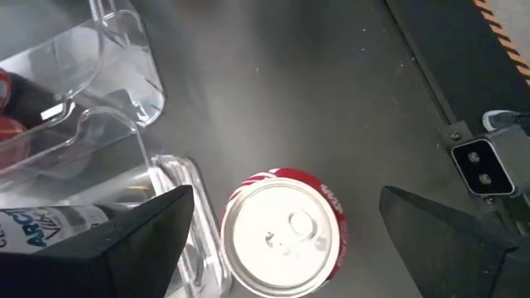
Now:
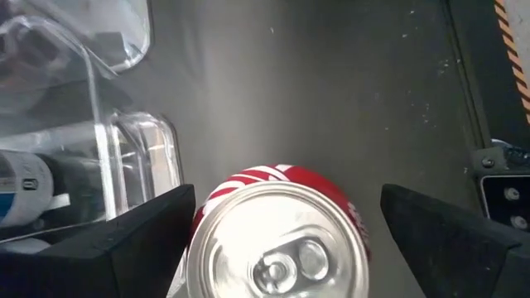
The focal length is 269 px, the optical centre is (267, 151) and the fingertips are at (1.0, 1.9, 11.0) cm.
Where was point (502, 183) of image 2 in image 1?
[465, 149]
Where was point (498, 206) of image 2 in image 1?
[469, 169]
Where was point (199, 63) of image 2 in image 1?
[204, 107]
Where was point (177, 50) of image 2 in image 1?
[185, 101]
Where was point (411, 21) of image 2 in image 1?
[366, 37]
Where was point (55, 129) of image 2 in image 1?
[103, 183]
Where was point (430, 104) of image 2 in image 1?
[396, 99]
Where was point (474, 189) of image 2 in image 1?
[449, 159]
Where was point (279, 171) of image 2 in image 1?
[271, 173]
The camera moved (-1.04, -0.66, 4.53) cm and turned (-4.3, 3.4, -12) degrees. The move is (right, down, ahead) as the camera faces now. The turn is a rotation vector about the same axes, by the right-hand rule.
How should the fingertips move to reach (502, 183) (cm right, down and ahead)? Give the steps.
Match in image 1: (465, 149)
Lens distortion: small
Corrected for the turn = (465, 149) rotated by (4.3, -3.4, 12) degrees = (439, 167)
Disparity in x = 439 − 502 = -63 px
Pixels from centre = 439 − 267 = 172 px
Depth = (focal length × move right − pixels from centre × move ahead) ÷ disparity = (269 × (-1.04) − 172 × 4.53) ÷ (-63) = (-279.76 − 779.16) ÷ (-63) = -1058.92 ÷ (-63) = 16.8 cm
Right of the camera ≈ 14.9 cm
Down from the camera ≈ 2.0 cm
From the fingertips = (right, down, depth) − fingertips = (14.9, 2.0, 16.8) − (1.0, 1.9, 11.0) = (13.9, 0.1, 5.8) cm
Would closing now pinch that exact spot? no
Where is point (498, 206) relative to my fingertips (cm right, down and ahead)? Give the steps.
Match in image 1: (469, 169)
Lens distortion: small
Corrected for the turn = (469, 169) rotated by (4.3, -3.4, 12) degrees = (438, 187)
Disparity in x = 438 − 498 = -60 px
Pixels from centre = 438 − 267 = 171 px
Depth = (focal length × move right − pixels from centre × move ahead) ÷ disparity = (269 × (-1.04) − 171 × 4.53) ÷ (-60) = (-279.76 − 774.63) ÷ (-60) = -1054.39 ÷ (-60) = 17.6 cm
Right of the camera ≈ 15.3 cm
Down from the camera ≈ 3.7 cm
From the fingertips = (right, down, depth) − fingertips = (15.3, 3.7, 17.6) − (1.0, 1.9, 11.0) = (14.3, 1.8, 6.6) cm
Would closing now pinch that exact spot? no
